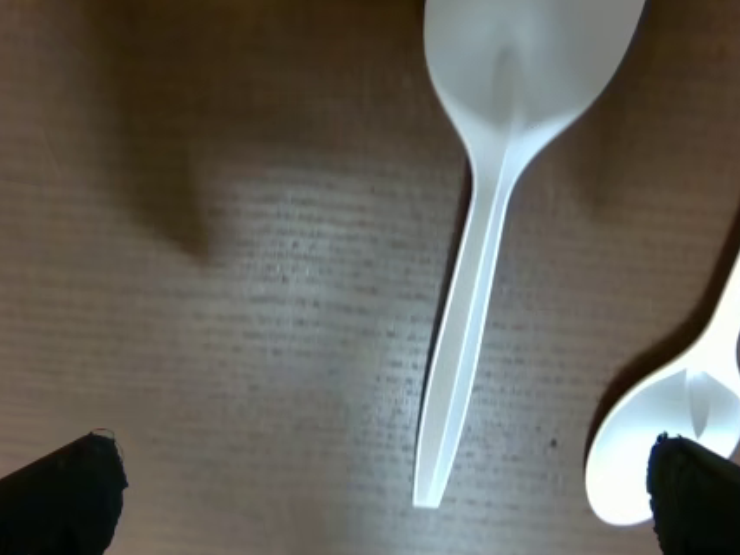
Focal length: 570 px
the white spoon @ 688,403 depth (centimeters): 13.9
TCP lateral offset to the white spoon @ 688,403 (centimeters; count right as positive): +7.8
